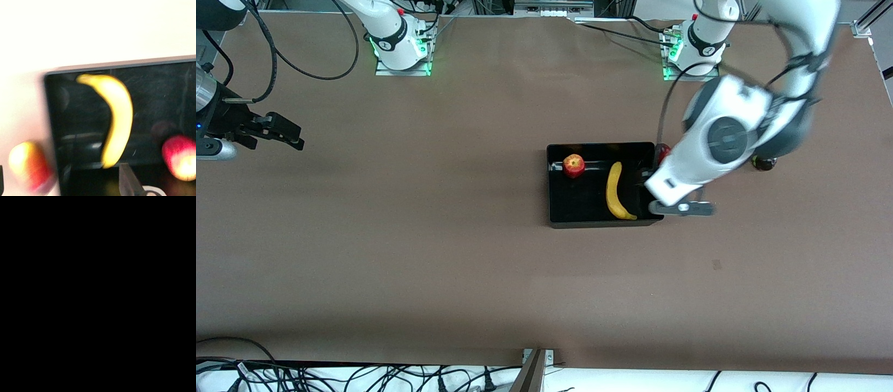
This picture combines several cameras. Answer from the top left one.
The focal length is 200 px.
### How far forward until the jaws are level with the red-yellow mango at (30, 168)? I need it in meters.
about 0.20 meters

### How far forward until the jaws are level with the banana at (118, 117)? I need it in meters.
about 0.19 meters

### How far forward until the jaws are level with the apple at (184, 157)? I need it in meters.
about 0.18 meters

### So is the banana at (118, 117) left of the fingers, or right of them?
right

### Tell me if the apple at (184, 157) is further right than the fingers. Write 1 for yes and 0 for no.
1

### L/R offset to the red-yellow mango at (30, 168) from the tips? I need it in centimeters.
7 centimeters to the left

